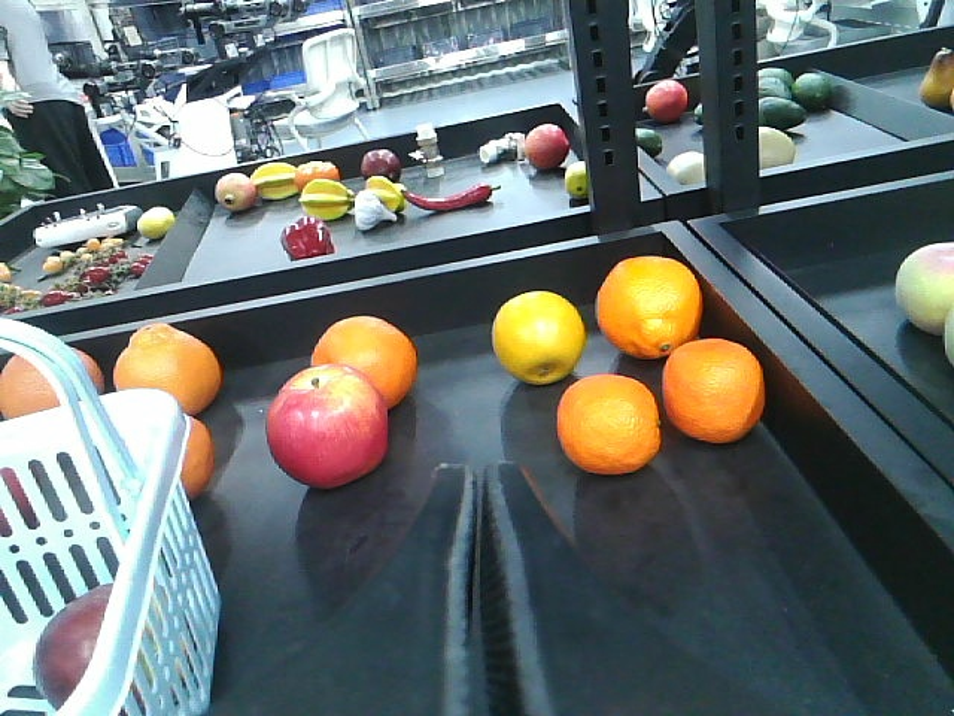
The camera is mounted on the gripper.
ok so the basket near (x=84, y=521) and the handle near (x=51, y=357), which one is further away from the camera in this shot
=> basket
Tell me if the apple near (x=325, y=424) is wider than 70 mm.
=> Yes.
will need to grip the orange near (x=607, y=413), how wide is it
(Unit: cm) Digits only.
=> 7.2
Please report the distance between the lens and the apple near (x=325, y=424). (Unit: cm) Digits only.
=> 55.5
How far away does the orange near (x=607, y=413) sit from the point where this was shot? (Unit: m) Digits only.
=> 0.515
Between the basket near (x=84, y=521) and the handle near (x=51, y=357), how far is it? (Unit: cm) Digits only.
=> 19.0
